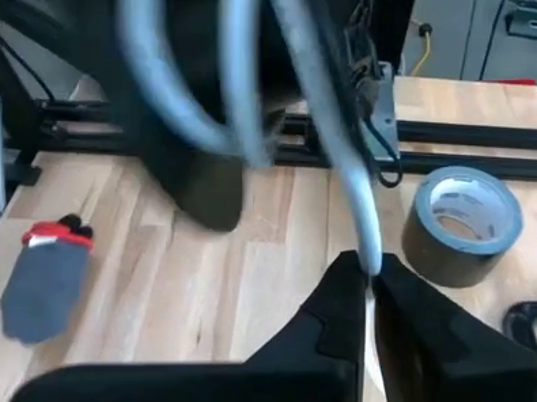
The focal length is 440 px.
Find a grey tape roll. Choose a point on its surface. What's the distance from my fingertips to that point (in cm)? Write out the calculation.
Where the fingertips would meet: pixel (369, 270), depth ≈ 10.9 cm
Grey tape roll: pixel (465, 226), depth ≈ 49.4 cm
Ahead = object depth - fingertip depth = 49.4 - 10.9 = 38.5 cm
Right of the fingertips ≈ 14.6 cm
Down from the fingertips ≈ 1.6 cm
Total distance = √(ahead² + right² + down²) = √(38.5² + 14.6² + 1.6²) = 41.2 cm
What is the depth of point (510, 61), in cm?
203.0
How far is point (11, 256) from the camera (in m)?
0.45
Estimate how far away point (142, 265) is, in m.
0.46
